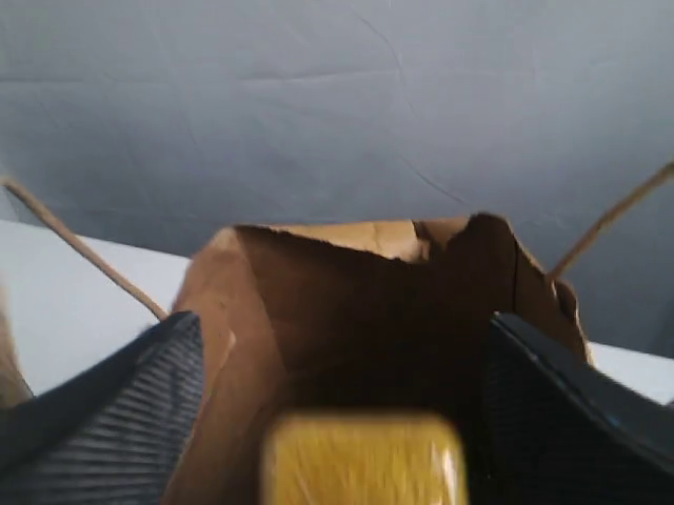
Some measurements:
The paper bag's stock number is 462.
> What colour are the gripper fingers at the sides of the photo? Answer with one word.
Black
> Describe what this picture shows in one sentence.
An open brown paper bag with a blurry yellow object at its opening stands on a white surface in front of a plain grey backdrop, with dark gripper fingers on both sides.
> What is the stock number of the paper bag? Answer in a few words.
Stock number 462
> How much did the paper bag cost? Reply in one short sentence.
I can't tell the bag's price from the photo.
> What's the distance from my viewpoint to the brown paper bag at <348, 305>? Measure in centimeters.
30.4
